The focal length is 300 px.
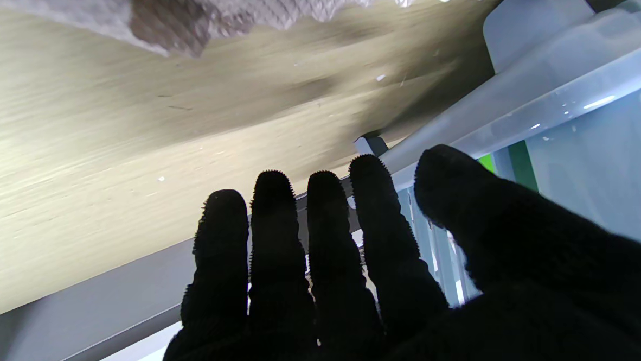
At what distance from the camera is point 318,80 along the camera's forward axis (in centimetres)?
15.7

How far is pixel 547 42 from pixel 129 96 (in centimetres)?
18.0

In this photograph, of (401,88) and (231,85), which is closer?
(231,85)

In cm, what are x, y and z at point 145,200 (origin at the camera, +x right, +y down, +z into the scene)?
(-12.7, 1.4, 22.0)

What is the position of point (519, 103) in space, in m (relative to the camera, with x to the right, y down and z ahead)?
(0.096, -0.037, 0.139)

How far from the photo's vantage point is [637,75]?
0.105 metres

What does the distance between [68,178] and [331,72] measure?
140 mm

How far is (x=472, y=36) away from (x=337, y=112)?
0.325ft

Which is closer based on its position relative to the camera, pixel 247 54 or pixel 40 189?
pixel 247 54

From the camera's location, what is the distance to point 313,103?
0.600 feet

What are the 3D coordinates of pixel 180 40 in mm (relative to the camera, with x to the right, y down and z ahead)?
(-39, -39, 84)

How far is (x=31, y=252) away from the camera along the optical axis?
22.7 centimetres

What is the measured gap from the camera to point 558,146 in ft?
0.421

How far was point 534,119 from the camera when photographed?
5.01 inches

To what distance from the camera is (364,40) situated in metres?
0.139

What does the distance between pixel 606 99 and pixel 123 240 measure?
15.08 inches

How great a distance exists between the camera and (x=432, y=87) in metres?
0.251

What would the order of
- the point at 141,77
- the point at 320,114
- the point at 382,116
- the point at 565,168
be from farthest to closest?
the point at 382,116 > the point at 320,114 > the point at 565,168 > the point at 141,77

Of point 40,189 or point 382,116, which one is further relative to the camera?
point 382,116

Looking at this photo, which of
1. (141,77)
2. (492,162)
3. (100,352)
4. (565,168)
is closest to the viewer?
(141,77)

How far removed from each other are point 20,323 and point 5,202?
470 millimetres

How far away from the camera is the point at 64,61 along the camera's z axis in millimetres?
86

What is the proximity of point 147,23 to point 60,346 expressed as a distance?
1.934 ft
